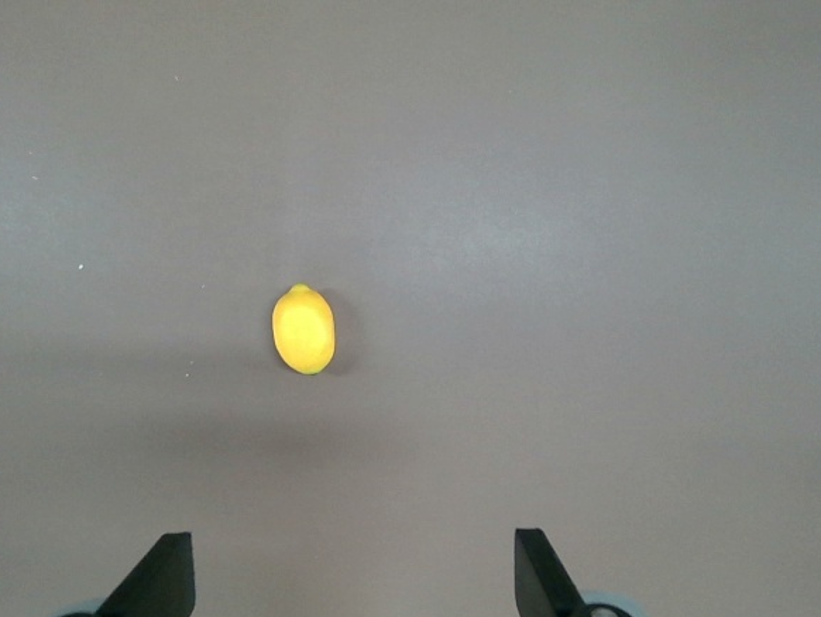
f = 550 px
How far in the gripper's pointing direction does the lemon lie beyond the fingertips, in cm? Looks like 37.3 cm.
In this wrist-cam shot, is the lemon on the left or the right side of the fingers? Left!
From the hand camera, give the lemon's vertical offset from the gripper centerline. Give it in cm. Moving 4.0 cm up aligns it.
